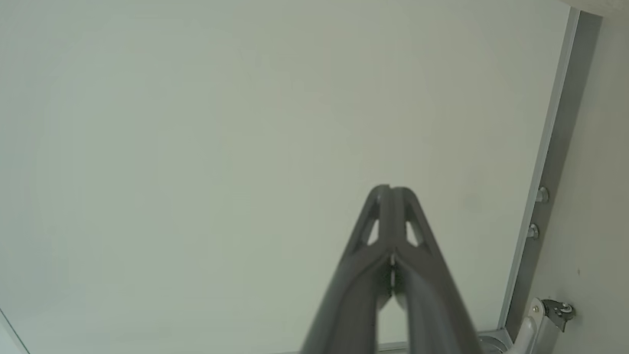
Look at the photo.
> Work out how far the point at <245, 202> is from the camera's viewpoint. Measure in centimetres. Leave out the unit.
80
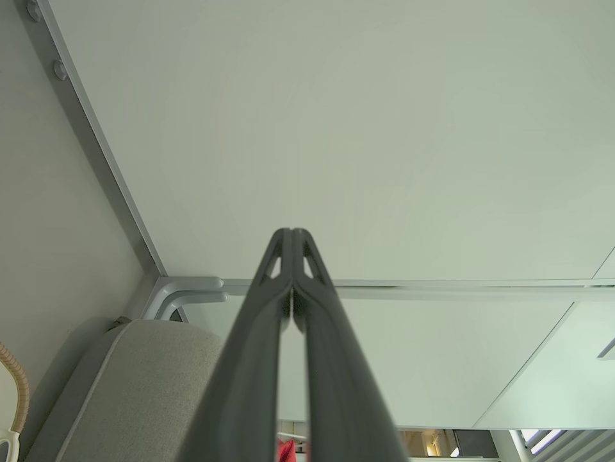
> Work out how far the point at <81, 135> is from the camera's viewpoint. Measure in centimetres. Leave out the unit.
68
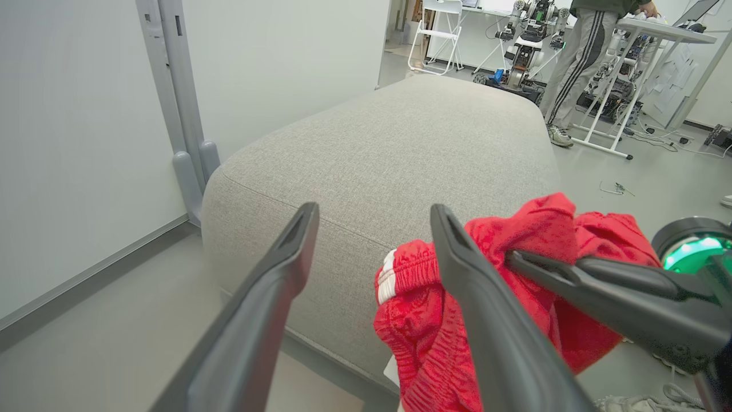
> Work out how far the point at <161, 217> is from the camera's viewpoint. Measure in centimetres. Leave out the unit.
65
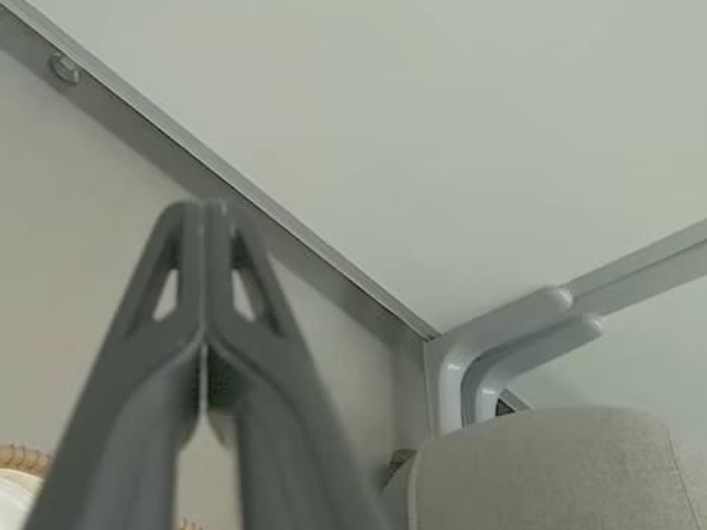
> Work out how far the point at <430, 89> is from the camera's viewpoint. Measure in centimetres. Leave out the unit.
76
